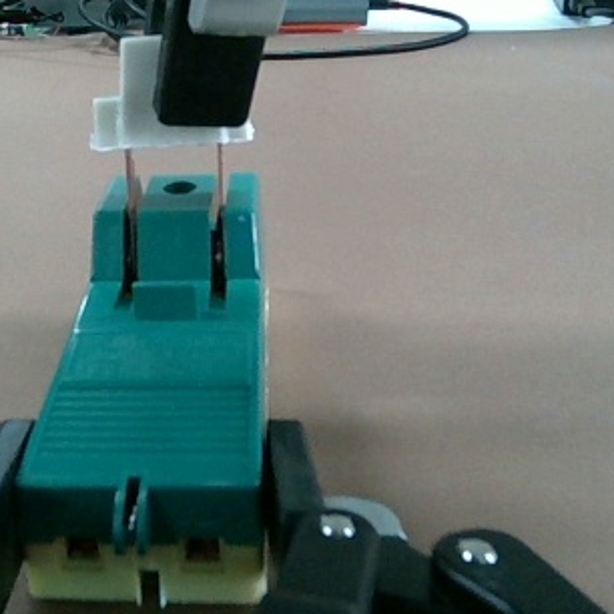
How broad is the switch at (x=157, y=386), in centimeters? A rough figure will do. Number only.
4

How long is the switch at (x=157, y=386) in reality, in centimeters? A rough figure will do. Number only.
9

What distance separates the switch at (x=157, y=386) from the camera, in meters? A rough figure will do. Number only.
0.15

